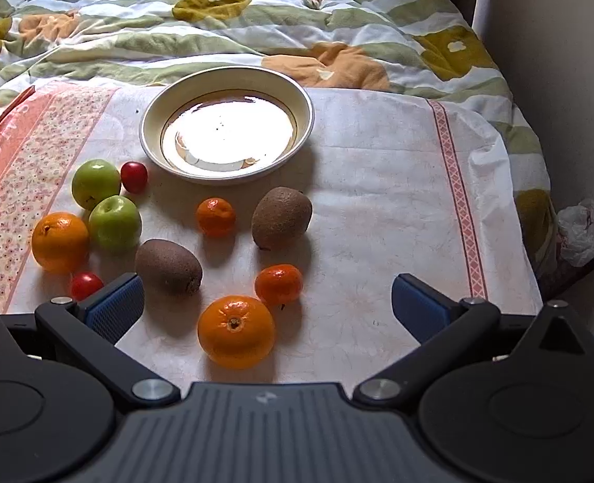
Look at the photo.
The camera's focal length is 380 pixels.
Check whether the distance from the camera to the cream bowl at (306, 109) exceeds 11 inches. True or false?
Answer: True
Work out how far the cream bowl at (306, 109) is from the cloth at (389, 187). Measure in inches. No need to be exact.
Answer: 5 inches
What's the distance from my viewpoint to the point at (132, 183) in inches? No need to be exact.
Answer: 15 inches
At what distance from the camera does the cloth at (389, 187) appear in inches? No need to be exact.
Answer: 16 inches
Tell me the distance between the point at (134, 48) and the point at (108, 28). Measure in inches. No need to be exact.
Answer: 7 inches
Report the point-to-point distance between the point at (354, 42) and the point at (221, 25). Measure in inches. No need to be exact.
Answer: 14 inches
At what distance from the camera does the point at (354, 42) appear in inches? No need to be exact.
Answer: 34 inches
